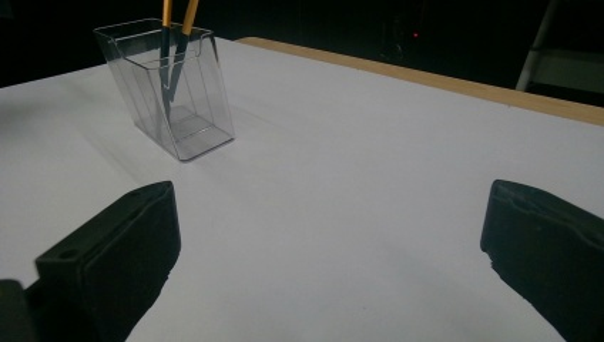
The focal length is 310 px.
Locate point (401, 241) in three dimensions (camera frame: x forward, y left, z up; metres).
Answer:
(0.196, -0.063, -0.045)

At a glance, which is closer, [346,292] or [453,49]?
[346,292]

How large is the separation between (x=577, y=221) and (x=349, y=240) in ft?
0.47

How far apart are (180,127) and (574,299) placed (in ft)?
0.88

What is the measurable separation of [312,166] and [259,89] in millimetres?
194

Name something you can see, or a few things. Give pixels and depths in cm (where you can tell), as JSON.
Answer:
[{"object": "holder", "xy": [171, 86], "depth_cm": 24.6}, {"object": "brushes", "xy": [167, 40]}]

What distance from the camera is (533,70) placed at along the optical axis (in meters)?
1.38

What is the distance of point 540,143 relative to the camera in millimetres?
275

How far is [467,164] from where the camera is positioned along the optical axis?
25.6 centimetres

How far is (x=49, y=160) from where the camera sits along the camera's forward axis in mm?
299

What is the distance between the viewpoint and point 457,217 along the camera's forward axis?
210mm

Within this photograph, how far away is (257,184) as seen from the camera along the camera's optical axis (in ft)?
0.83

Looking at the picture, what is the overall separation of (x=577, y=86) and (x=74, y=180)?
6.065 ft

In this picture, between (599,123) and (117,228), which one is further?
(599,123)

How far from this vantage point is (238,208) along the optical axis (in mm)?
229

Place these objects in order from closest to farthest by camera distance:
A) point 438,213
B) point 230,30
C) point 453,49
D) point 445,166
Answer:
point 438,213, point 445,166, point 230,30, point 453,49

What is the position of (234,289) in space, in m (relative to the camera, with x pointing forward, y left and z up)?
(0.175, 0.038, -0.068)

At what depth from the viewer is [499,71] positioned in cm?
151.3
